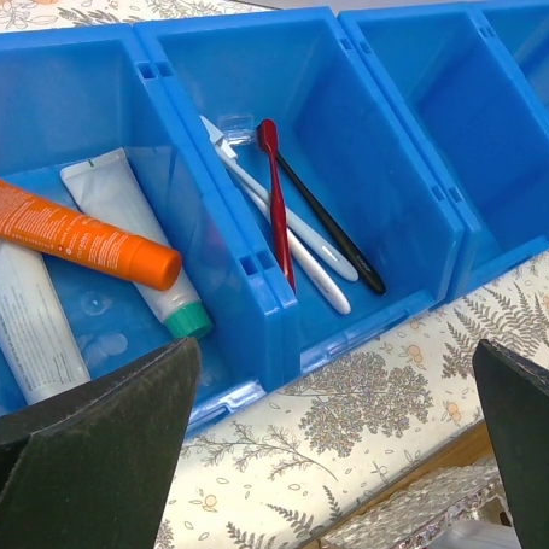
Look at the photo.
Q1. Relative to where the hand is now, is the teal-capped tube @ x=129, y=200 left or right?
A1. left

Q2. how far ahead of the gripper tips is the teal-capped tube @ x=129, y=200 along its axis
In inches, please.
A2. 7.4 in

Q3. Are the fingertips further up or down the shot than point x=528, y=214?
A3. down

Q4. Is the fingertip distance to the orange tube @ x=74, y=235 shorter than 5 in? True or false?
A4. false

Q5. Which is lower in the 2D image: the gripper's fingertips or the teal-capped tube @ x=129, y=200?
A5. the gripper's fingertips

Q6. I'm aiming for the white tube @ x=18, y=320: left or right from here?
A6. left

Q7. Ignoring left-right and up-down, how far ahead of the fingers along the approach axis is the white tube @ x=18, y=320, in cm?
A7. 8.8 cm

